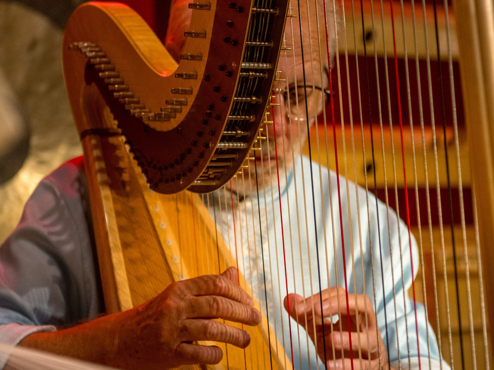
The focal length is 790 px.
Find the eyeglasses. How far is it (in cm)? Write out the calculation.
Position in the image: (303, 101)
Opposite edges: (273, 96), (328, 102)
Span in the image = sqrt((328 - 273)^2 + (102 - 96)^2) = 55 px
Real span ≈ 7.5 cm
Distance = focal length * real span / span in the image = 790 * 7.5 / 55 = 107.7 cm
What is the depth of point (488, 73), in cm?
49.1
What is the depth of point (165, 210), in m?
0.945
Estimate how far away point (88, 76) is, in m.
0.947
